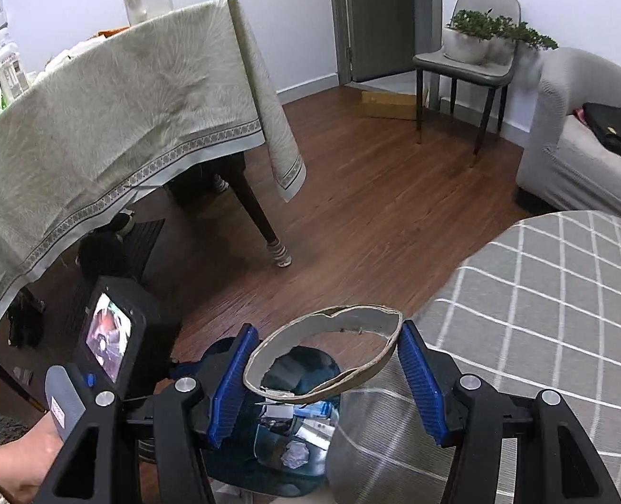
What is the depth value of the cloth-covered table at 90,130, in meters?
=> 0.323
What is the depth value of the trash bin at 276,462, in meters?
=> 0.503
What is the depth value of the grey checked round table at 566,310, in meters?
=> 0.138
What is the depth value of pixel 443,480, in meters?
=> 0.096
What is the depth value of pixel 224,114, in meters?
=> 0.441
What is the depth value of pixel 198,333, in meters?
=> 0.760
